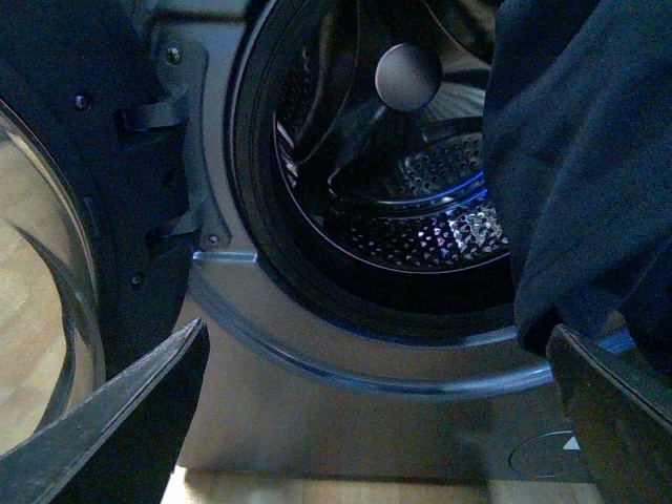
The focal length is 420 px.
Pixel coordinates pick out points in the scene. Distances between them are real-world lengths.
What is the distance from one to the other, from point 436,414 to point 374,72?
20.22 inches

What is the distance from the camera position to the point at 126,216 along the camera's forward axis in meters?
0.259

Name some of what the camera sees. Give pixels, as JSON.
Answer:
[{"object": "glass door", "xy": [41, 316]}, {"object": "clothes", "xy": [579, 159]}, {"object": "steel drum", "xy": [421, 210]}]

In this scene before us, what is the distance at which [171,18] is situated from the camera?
0.266m

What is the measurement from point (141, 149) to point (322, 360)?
0.896 feet

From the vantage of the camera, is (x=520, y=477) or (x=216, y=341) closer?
(x=216, y=341)

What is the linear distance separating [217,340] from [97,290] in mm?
183

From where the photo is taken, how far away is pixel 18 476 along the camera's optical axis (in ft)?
0.185

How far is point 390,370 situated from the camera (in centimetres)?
44.7

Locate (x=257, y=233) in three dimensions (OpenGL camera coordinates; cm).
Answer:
(-6.7, 2.1, -36.0)

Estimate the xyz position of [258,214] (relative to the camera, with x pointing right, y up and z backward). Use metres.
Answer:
(-0.064, 0.036, -0.351)

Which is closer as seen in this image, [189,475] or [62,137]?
[62,137]

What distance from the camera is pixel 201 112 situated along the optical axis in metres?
0.298

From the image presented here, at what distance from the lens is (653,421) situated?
0.229ft

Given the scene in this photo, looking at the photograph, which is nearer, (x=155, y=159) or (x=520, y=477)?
(x=155, y=159)

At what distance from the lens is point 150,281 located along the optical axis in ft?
0.966

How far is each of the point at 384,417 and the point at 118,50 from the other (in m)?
0.431

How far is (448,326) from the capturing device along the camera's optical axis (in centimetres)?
42.9
